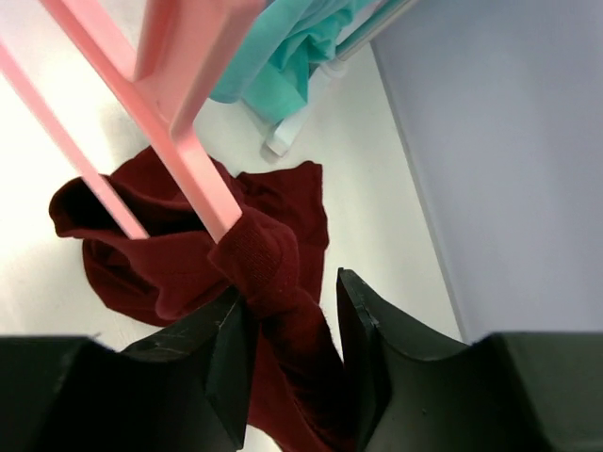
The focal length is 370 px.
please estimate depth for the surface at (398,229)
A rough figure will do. Maybe 631 millimetres.
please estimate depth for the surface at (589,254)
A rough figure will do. Maybe 505 millimetres.
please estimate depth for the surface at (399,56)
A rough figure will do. Maybe 636 millimetres.
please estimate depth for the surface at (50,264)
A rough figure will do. Maybe 371 millimetres.
